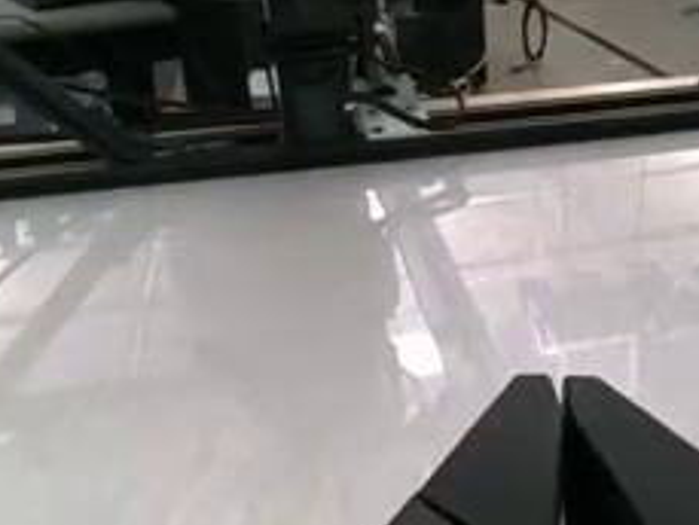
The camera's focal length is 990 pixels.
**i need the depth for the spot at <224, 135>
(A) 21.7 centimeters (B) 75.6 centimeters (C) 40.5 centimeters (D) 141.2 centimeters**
(B) 75.6 centimeters

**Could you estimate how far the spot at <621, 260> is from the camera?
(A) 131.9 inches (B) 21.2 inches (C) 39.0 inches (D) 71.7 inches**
(B) 21.2 inches

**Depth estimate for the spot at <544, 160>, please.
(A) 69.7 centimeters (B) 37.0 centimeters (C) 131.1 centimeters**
(A) 69.7 centimeters

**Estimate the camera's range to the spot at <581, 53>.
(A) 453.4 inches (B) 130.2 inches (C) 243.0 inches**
(B) 130.2 inches

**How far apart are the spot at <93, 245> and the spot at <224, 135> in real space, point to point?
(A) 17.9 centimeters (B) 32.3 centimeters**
(A) 17.9 centimeters

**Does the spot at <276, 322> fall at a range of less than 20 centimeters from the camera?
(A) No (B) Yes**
(A) No

